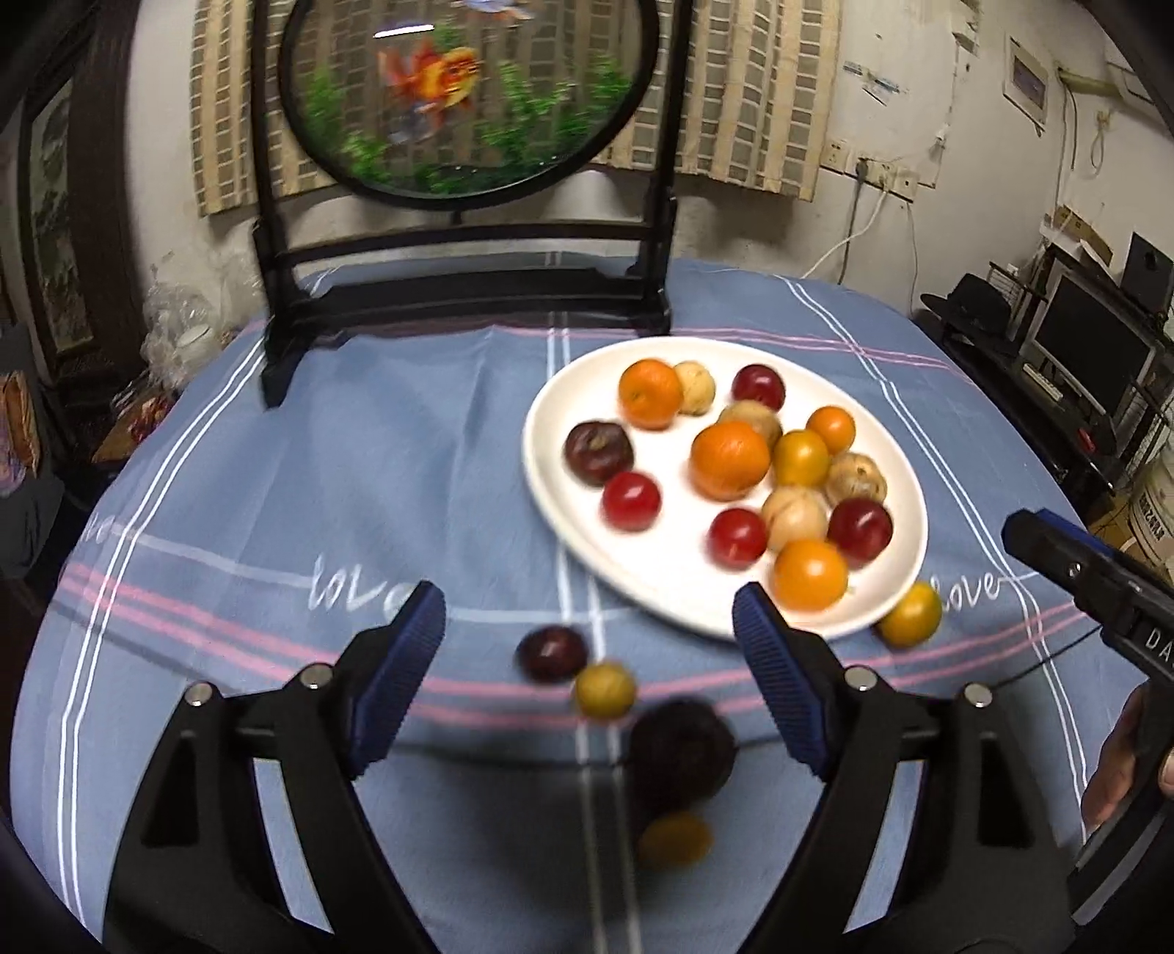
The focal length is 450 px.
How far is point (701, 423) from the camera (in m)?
0.31
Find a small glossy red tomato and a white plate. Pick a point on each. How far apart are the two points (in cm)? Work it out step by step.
Small glossy red tomato: pixel (629, 494), depth ~ 22.3 cm
White plate: pixel (662, 568), depth ~ 22.1 cm
Offset in the image plane ~ 4.1 cm
Depth offset = 22.3 - 22.1 = 0.2 cm
Total distance = sqrt(offset in the image plane**2 + depth offset**2) = sqrt(4.1**2 + 0.2**2) = 4.1 cm
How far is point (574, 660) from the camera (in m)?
0.17
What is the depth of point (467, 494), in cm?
24.4
